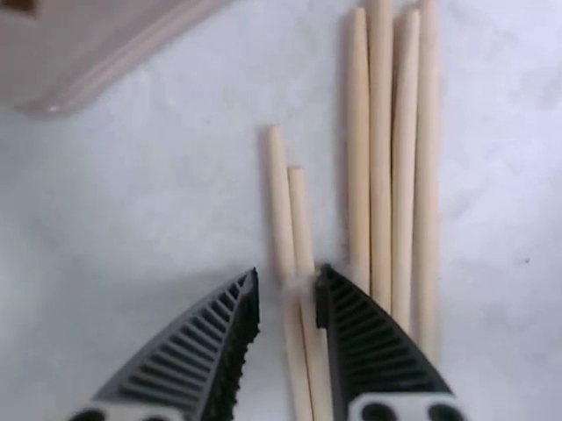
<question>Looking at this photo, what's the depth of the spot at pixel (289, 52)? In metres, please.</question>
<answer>I'd estimate 0.119 metres.</answer>
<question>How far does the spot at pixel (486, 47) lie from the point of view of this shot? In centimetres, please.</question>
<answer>11.8 centimetres from the camera.</answer>
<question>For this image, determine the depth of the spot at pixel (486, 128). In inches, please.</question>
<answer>4.9 inches from the camera.</answer>
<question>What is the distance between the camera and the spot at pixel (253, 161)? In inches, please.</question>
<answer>5.0 inches.</answer>
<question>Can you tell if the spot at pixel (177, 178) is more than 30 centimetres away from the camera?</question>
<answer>no</answer>
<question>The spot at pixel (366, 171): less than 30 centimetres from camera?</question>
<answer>yes</answer>
